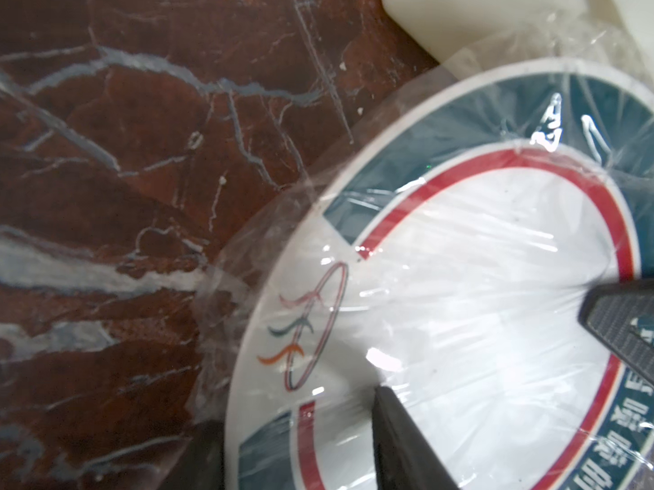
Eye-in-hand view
How much should the end effector move right or left, up or down, and forward or back to get to the plastic wrap at [514, 186]? Give it in cm.
Answer:
right by 6.3, up by 5.8, forward by 2.6
